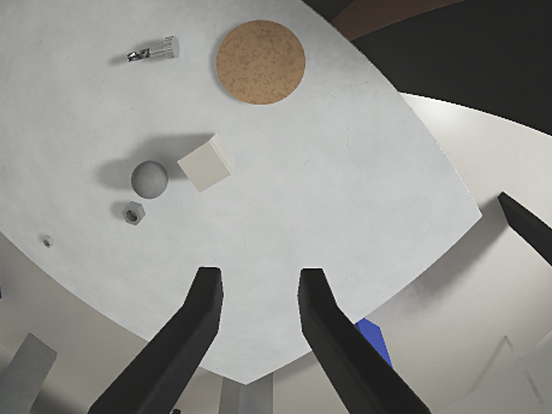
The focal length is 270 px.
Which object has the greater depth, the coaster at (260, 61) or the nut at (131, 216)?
The nut.
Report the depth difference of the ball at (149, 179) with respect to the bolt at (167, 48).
It's 4.5 cm farther away.
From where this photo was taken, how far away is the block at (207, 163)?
24.6 cm, roughly.
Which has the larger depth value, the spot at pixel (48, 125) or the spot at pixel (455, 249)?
The spot at pixel (455, 249) is more distant.
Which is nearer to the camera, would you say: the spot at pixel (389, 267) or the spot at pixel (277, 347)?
the spot at pixel (389, 267)
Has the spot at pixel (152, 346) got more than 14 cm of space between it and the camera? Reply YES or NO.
NO
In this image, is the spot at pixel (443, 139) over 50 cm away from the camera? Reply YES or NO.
YES
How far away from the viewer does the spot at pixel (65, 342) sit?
Close to 166.0 cm.
